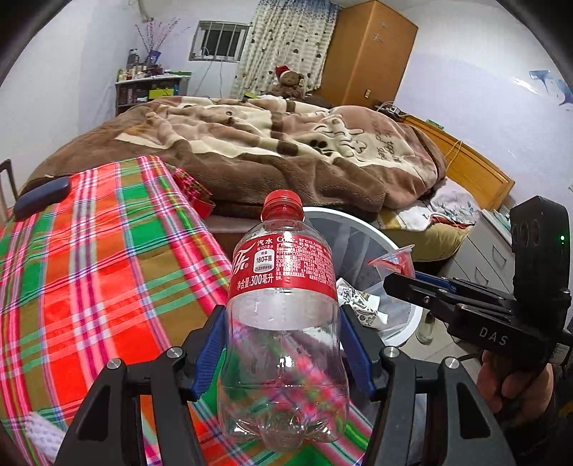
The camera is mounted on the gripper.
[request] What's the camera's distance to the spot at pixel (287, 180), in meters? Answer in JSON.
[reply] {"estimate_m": 0.546}
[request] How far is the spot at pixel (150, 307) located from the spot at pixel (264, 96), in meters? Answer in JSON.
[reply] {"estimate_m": 2.374}
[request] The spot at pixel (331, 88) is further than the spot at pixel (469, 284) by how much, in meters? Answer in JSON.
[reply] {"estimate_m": 1.604}
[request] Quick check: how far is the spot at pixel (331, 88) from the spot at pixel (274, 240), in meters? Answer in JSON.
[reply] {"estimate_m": 2.374}
